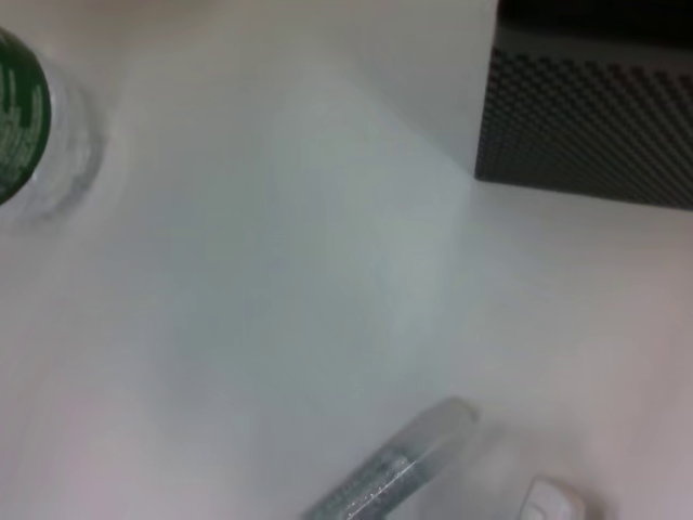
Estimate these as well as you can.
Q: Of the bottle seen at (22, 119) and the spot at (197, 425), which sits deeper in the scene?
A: The spot at (197, 425).
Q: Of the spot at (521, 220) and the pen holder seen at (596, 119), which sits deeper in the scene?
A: The spot at (521, 220).
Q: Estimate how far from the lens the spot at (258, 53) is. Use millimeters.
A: About 206 mm.
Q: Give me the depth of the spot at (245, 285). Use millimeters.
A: About 201 mm.
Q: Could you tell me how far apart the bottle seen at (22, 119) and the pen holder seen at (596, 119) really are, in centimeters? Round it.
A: About 14 cm.
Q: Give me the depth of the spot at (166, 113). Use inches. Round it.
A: About 8 in.
